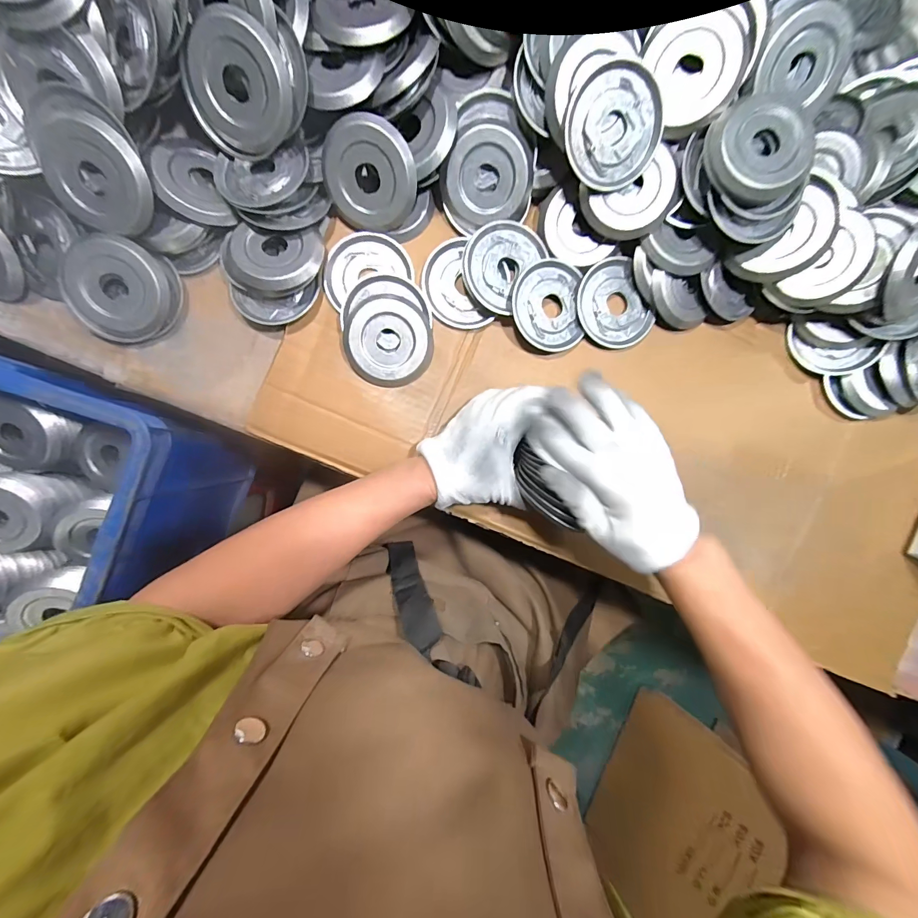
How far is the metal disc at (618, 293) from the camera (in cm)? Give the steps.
Edges: (594, 265), (628, 348)
Physical size ≈ 9.0 cm
Apparent size = √((628 − 594)² + (348 − 265)²) = 90 px
Focal length ≈ 390 px
Depth = focal length × physical size ÷ apparent size = 390 × 9.0 ÷ 90 = 39.0 cm
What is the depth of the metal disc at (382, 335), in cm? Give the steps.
Edges: (387, 295), (387, 387)
Physical size ≈ 9.0 cm
Apparent size = 387 − 295 = 92 px
Depth = focal length × physical size ÷ apparent size = 390 × 9.0 ÷ 92 = 38.2 cm
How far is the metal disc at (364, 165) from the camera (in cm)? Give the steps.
Edges: (368, 112), (368, 231)
Physical size ≈ 10.7 cm
Apparent size = 231 − 112 = 119 px
Depth = focal length × physical size ÷ apparent size = 390 × 10.7 ÷ 119 = 35.1 cm
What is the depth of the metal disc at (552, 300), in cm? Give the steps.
Edges: (549, 258), (550, 354)
Physical size ≈ 9.4 cm
Apparent size = √((550 − 549)² + (354 − 258)²) = 96 px
Depth = focal length × physical size ÷ apparent size = 390 × 9.4 ÷ 96 = 38.2 cm
